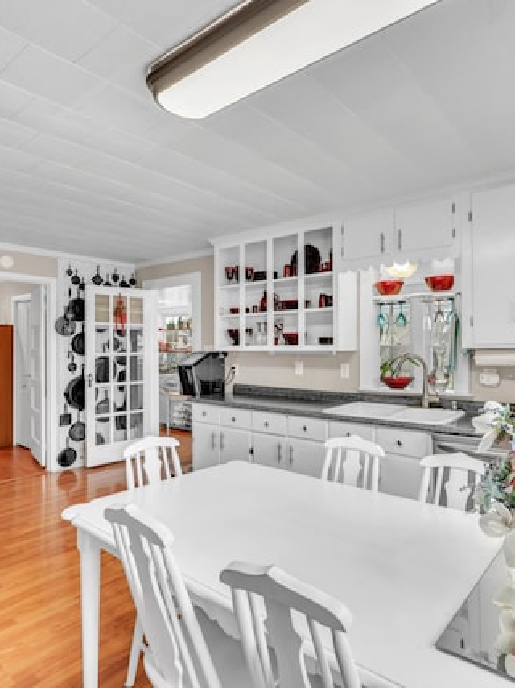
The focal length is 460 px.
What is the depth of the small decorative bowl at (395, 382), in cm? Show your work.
Endpoints: (380, 380), (413, 380)
True size ≈ 24.6 cm
Size in the image = 413 - 380 = 33 px
Distance from the camera = focal length · true size / size in the image = 460 · 24.6 / 33 = 342.9 cm
